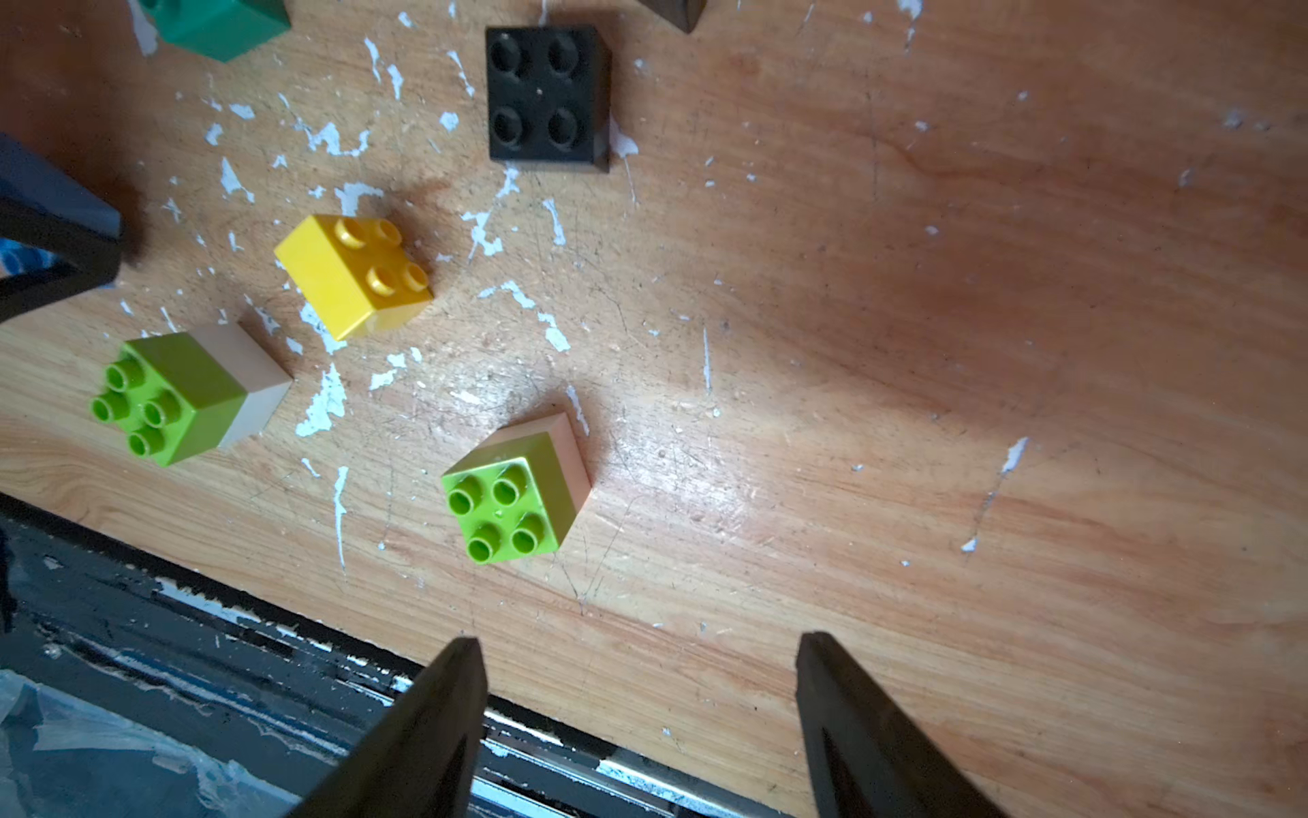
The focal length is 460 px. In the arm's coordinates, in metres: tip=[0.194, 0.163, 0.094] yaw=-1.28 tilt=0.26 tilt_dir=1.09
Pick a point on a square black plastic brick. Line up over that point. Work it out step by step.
Square black plastic brick: at (548, 97)
Spot straight below the gripper: (685, 477)
Gap right in the image ≈ -0.041 m
Gap up in the image ≈ 0.115 m
Image right, in the arm's axes = (cos(yaw), sin(yaw)) = (cos(-1.28), sin(-1.28)) = (0.287, -0.958)
Image up, in the arm's axes = (-sin(yaw), cos(yaw)) = (0.958, 0.287)
Move = gap right × image right + gap up × image up = -0.041 × (0.287, -0.958) + 0.115 × (0.958, 0.287) = (0.098, 0.072) m
Target = tip + move = (0.194, 0.163) + (0.098, 0.072) = (0.292, 0.235) m
Length of the move = √(0.098² + 0.072²) = 0.122 m
Lined up to begin with (within 0.02 m)? 0.122 ≥ 0.02, so no
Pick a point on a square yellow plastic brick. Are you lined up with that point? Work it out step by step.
Square yellow plastic brick: at (355, 272)
Spot straight below the gripper: (685, 477)
Gap right in the image ≈ -0.102 m
Gap up in the image ≈ 0.070 m
Image right, in the arm's axes = (cos(yaw), sin(yaw)) = (cos(-1.28), sin(-1.28)) = (0.287, -0.958)
Image up, in the arm's axes = (-sin(yaw), cos(yaw)) = (0.958, 0.287)
Move = gap right × image right + gap up × image up = -0.102 × (0.287, -0.958) + 0.070 × (0.958, 0.287) = (0.038, 0.118) m
Target = tip + move = (0.194, 0.163) + (0.038, 0.118) = (0.232, 0.281) m
Length of the move = √(0.038² + 0.118²) = 0.124 m
Lined up (within 0.02 m)? 0.124 ≥ 0.02, so no
